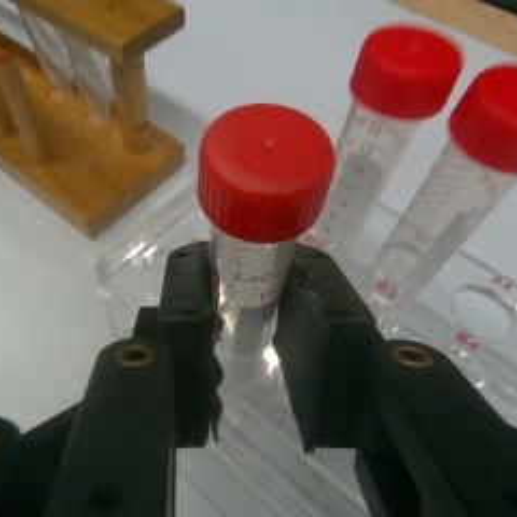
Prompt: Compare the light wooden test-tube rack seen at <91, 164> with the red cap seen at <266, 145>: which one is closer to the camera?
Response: The red cap.

